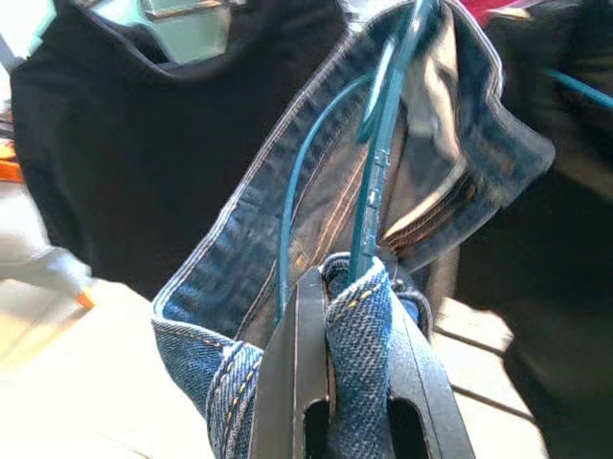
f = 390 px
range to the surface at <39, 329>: 99 cm
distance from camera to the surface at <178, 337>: 12 cm
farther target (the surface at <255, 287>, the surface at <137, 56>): The surface at <137, 56>
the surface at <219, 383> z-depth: 10 cm
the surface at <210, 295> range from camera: 16 cm
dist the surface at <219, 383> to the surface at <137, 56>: 34 cm
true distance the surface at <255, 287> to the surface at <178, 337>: 6 cm
